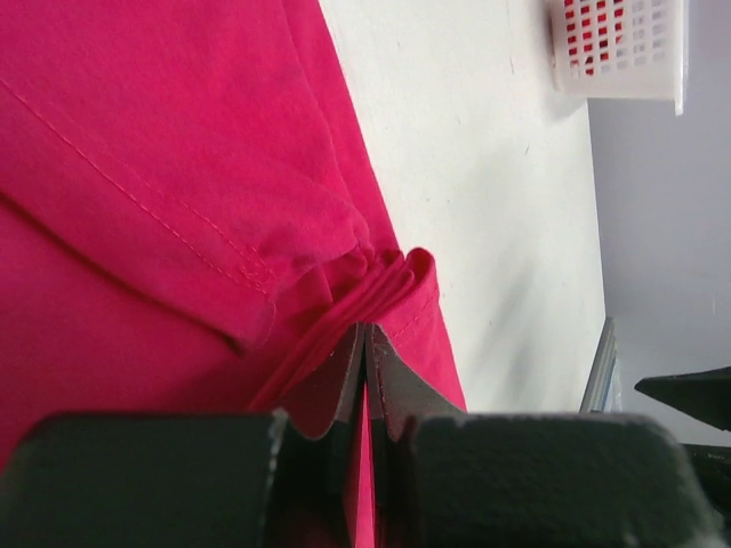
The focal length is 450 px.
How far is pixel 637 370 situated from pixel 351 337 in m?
0.87

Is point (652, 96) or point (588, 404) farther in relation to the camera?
point (588, 404)

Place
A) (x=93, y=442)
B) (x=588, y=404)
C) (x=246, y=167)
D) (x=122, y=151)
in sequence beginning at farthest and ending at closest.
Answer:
(x=588, y=404)
(x=246, y=167)
(x=122, y=151)
(x=93, y=442)

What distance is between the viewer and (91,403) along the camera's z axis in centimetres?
10.0

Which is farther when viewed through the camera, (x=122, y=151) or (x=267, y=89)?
(x=267, y=89)

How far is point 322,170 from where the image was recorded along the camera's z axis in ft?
0.51

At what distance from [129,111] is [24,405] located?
0.227ft

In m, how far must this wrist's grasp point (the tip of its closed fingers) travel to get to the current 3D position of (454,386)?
0.09

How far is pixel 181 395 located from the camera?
11.6cm

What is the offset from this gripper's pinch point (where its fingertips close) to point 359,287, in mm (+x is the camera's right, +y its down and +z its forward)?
(1, -15, 18)

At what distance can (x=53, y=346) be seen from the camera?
9.4cm

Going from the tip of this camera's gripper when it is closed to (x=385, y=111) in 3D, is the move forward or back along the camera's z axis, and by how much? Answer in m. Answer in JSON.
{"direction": "forward", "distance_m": 0.054}

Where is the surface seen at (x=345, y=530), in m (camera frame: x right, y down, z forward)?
(-0.002, 0.039, 0.071)

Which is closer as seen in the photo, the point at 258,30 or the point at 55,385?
the point at 55,385

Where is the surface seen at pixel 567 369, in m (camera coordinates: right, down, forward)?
(0.232, 0.097, 0.495)

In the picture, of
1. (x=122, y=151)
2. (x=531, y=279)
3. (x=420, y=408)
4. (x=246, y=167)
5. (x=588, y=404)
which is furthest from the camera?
(x=588, y=404)

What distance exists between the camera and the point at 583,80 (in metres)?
0.43

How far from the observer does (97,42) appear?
3.97 inches

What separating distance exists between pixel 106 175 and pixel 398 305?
10.6 centimetres

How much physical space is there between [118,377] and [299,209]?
0.232ft

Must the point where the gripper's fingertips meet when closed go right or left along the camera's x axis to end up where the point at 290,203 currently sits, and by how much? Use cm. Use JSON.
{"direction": "left", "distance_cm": 2.0}

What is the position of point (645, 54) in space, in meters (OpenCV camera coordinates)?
(0.251, -0.200, 0.381)

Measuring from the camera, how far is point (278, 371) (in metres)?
0.14

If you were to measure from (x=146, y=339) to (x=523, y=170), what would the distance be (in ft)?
1.11

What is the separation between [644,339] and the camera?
771 mm

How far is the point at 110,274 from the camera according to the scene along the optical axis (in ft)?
0.34

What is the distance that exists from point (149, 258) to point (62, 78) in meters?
0.04
